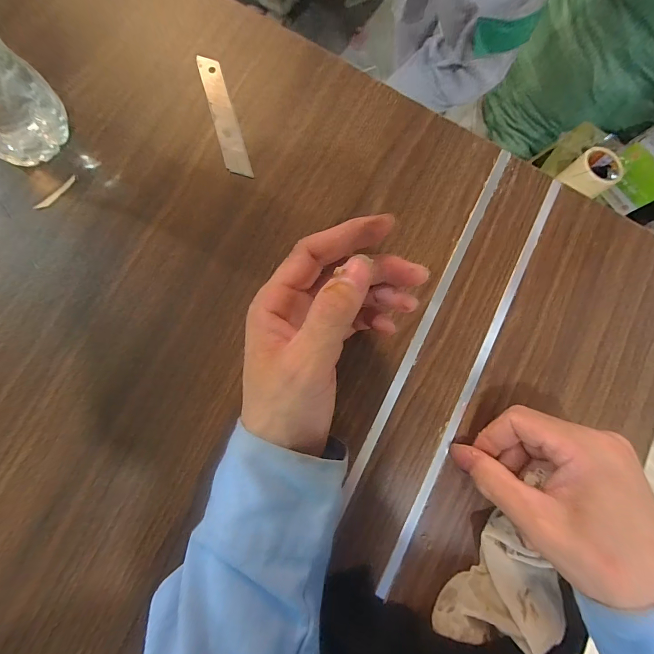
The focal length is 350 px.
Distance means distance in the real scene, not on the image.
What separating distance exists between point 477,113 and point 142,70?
1.38m

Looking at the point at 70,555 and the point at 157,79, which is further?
the point at 157,79

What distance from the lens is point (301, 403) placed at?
0.16m

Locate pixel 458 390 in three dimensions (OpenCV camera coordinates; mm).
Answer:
(97, 47, 257)

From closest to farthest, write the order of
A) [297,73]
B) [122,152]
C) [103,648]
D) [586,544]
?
[586,544] < [103,648] < [122,152] < [297,73]

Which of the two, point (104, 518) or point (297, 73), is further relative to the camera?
point (297, 73)

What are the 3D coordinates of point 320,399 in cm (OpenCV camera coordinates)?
(-0.3, 3.5, 16.9)

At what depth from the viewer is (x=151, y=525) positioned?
0.23 meters

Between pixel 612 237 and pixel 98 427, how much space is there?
16.58 inches

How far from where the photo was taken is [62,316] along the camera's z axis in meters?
0.24

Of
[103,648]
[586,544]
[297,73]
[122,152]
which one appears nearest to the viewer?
[586,544]

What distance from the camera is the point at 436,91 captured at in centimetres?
77.2

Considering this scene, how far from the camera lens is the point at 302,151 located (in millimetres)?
274

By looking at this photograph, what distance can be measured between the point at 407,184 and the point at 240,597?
0.950 ft

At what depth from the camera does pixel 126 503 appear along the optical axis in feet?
0.74

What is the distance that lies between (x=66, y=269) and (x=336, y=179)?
20.6cm

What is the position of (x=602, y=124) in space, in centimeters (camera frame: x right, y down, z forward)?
(81.5, -59.8, 102.6)

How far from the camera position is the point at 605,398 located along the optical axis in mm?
270

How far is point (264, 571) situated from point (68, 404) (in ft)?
0.56

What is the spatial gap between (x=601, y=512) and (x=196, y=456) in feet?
0.77

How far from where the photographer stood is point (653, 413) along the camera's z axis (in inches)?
10.69

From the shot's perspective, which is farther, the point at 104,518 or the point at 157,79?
the point at 157,79

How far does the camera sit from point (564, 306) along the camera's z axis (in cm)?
27.7
